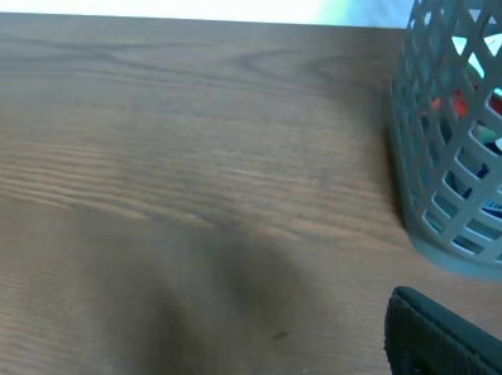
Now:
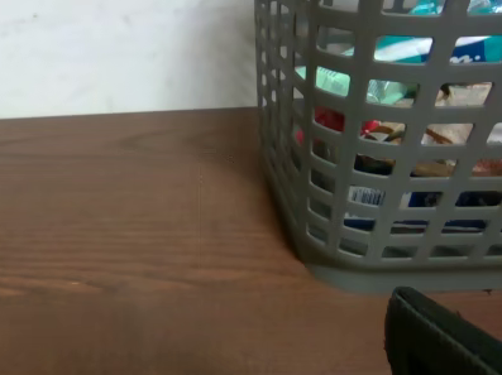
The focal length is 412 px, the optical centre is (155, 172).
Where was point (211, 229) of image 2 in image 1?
[321, 179]
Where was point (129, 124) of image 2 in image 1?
[246, 37]
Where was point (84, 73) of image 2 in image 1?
out of view
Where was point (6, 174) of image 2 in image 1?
[125, 87]
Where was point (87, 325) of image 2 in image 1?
[202, 257]
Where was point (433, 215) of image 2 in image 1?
out of view
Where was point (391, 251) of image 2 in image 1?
out of view
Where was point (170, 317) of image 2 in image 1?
[273, 264]
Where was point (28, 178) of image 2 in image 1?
[146, 94]
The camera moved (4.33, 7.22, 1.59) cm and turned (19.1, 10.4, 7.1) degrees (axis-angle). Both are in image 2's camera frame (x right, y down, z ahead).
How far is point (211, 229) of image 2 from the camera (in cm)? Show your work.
Same point in image 1: (321, 179)
Lens distortion: small
Without the rotation = (321, 179) rotated by (-19.1, -10.4, -7.1) degrees = (253, 301)
Shift in y = 301 − 229 = 72 px
Pixels from centre = 301 − 172 = 129 px
Depth = (focal length × move down − pixels from centre × move ahead) / shift = (412 × 7.22 − 129 × 1.59) / 72 = (2974.64 − 205.11) / 72 = 2769.53 / 72 = 38.5 cm
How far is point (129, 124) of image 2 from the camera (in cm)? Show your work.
Same point in image 1: (246, 37)
Lens distortion: small
Without the rotation = (246, 37) rotated by (-19.1, -10.4, -7.1) degrees = (159, 175)
Shift in y = 175 − 124 = 51 px
Pixels from centre = 175 − 172 = 3 px
Depth = (focal length × move down − pixels from centre × move ahead) / shift = (412 × 7.22 − 3 × 1.59) / 51 = (2974.64 − 4.77) / 51 = 2969.87 / 51 = 58.2 cm
